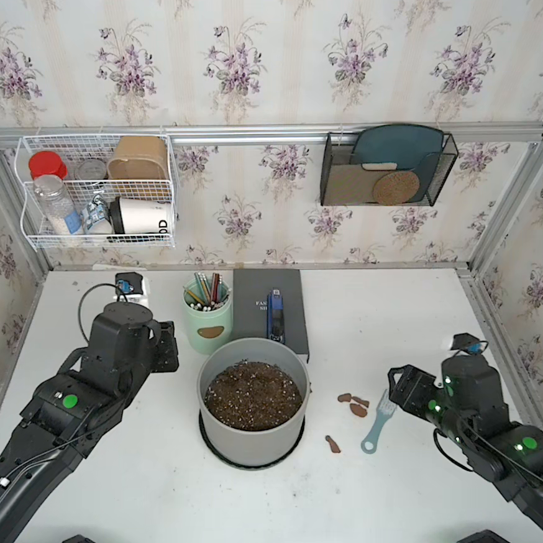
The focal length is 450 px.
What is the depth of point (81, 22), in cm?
82.7
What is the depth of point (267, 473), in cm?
86.8
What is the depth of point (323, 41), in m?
0.866
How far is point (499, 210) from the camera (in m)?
1.135
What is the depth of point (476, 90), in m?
0.930
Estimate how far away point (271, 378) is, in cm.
90.0
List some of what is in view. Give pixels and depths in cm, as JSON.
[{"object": "red lidded jar", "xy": [44, 163], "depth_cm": 93.2}, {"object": "clear plastic bottle", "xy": [55, 210], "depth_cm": 92.2}, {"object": "round cork coaster", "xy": [392, 189], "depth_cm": 99.2}, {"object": "white cylindrical cup", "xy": [127, 217], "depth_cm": 94.2}, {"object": "teal plate", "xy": [414, 148], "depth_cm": 95.0}]
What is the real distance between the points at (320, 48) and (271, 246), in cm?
49.1
